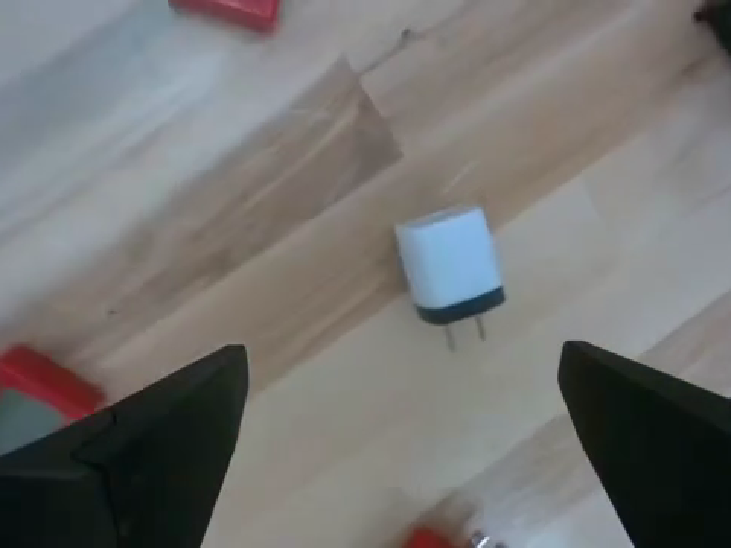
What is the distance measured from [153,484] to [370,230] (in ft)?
0.42

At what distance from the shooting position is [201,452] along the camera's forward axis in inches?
3.25

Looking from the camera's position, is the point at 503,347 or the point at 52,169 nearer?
the point at 52,169

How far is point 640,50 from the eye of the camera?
0.19 metres

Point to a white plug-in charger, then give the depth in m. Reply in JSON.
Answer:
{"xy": [451, 267], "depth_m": 0.161}

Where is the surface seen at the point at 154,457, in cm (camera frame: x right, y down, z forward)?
(-2.9, 2.5, 6.7)

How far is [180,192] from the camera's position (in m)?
0.17

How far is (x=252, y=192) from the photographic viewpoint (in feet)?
0.56

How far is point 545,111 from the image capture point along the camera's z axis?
0.621 ft

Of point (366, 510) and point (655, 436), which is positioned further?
point (366, 510)

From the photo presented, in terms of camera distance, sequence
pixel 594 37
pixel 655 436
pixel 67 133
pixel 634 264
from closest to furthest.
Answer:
1. pixel 655 436
2. pixel 67 133
3. pixel 594 37
4. pixel 634 264

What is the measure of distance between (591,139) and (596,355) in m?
0.13

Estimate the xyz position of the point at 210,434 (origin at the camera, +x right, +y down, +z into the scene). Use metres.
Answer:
(-0.027, 0.028, 0.086)

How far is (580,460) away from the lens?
22.2cm

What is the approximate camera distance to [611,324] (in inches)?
8.36

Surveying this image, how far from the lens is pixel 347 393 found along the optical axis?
192mm

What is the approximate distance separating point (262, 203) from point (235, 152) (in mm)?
19
